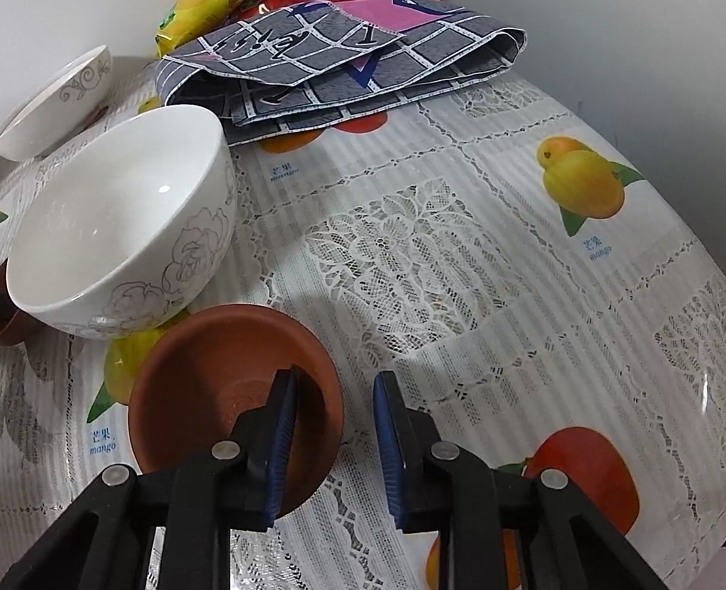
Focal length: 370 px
I need to know: is point (543, 303) nearer the camera than point (142, 34) is?
(a) No
(b) Yes
(b) Yes
Depth estimate for point (65, 389), please.
(a) 7.2 cm
(b) 14.0 cm
(b) 14.0 cm
Which of point (340, 212) and point (131, 85) is the camera farther from?
(a) point (131, 85)
(b) point (340, 212)
(a) point (131, 85)
Point (131, 85) from point (458, 385), distance?
(a) 32.6 cm
(b) 49.5 cm
(b) 49.5 cm
How far away does point (44, 343) sit from the point where this was shot?
(a) 7.2 cm
(b) 10.6 cm
(c) 15.6 cm
(c) 15.6 cm
Compute the depth of point (458, 385) in camera coordinates.
(a) 26.8 cm
(b) 55.8 cm
(c) 12.9 cm
(d) 6.2 cm
(c) 12.9 cm
